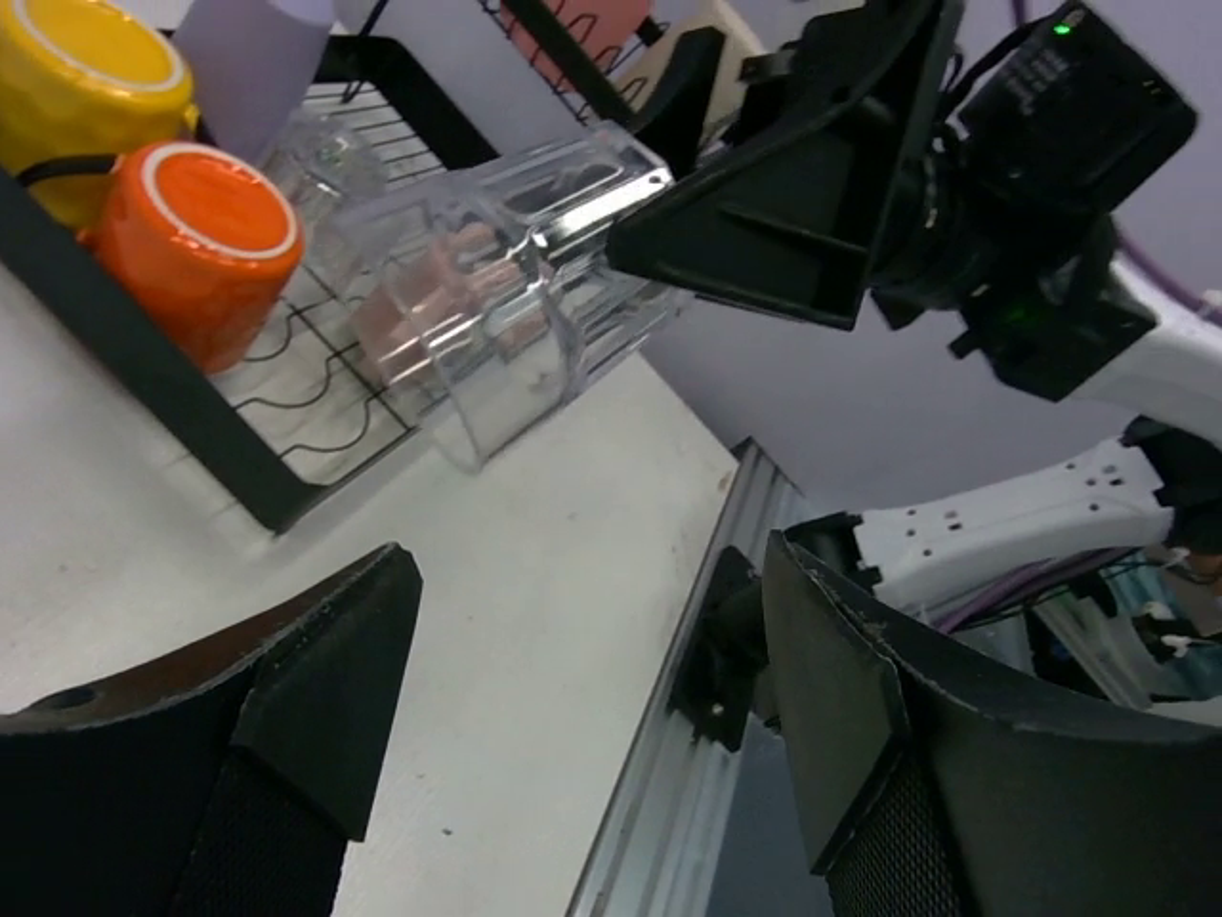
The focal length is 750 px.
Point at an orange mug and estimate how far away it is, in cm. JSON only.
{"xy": [191, 249], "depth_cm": 33.1}
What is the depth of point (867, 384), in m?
0.804
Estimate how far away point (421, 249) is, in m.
0.179
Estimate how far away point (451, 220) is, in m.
0.183
